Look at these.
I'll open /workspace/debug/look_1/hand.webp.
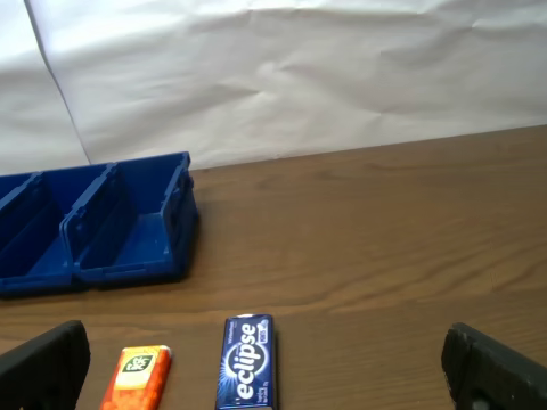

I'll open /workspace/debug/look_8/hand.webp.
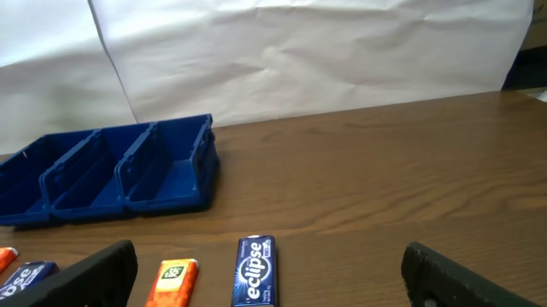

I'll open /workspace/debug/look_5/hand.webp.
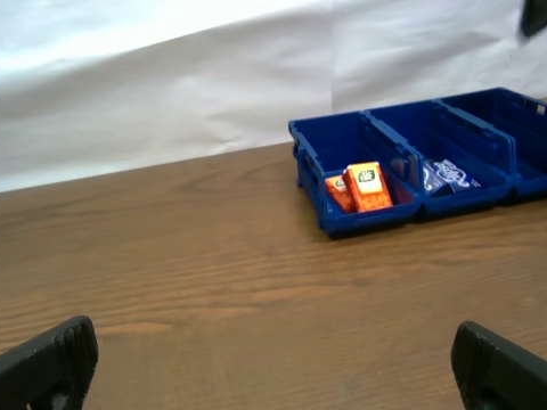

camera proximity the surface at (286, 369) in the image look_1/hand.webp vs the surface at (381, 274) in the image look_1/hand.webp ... surface at (286, 369) in the image look_1/hand.webp
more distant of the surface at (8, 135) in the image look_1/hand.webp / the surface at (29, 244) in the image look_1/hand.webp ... surface at (8, 135) in the image look_1/hand.webp
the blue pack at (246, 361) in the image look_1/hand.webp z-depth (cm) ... 26
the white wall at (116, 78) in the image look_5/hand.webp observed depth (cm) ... 53
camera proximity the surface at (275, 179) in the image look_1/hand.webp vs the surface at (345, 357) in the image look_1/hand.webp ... surface at (345, 357) in the image look_1/hand.webp
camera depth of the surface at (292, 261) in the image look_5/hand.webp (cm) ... 37
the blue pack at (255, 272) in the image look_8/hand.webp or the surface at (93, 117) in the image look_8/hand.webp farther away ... surface at (93, 117) in the image look_8/hand.webp
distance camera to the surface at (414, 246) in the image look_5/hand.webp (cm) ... 37
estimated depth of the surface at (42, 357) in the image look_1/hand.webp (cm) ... 8
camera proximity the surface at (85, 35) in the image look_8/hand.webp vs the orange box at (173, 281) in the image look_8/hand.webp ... orange box at (173, 281) in the image look_8/hand.webp
